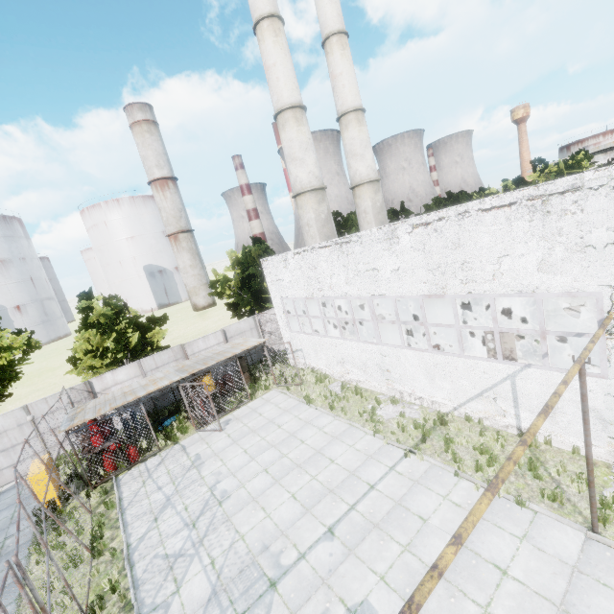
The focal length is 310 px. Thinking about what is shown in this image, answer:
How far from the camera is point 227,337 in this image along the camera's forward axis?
23.6 m

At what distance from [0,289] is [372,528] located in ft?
334

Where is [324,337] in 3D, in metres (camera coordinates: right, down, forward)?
(1.05, 1.79, 18.20)

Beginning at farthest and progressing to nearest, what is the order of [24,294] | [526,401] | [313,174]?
1. [24,294]
2. [313,174]
3. [526,401]

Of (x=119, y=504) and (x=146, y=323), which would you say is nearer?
(x=119, y=504)

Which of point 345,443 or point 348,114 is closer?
point 345,443

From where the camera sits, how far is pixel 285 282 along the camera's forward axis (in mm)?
19594

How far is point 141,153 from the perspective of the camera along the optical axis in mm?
60875

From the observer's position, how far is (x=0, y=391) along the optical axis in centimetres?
1886

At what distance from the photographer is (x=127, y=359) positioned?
22.3 metres

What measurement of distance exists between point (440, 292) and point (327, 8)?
2875 centimetres

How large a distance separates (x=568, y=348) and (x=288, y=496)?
402 inches

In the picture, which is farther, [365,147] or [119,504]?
[365,147]

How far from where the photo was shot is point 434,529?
8.30m

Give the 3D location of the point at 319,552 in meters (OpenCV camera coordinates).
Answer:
(0.36, 6.84, 8.57)

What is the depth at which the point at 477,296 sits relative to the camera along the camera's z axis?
10.4 m

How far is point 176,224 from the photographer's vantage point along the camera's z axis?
6338cm

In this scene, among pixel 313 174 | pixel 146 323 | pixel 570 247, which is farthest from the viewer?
pixel 313 174

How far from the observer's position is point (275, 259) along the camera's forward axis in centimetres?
1959

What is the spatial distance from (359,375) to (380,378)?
1.53 metres

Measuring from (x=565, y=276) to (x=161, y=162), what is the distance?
70.2 m

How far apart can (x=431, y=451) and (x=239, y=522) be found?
7.08 m

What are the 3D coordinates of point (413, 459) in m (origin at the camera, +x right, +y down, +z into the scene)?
(3.82, 5.43, 10.95)
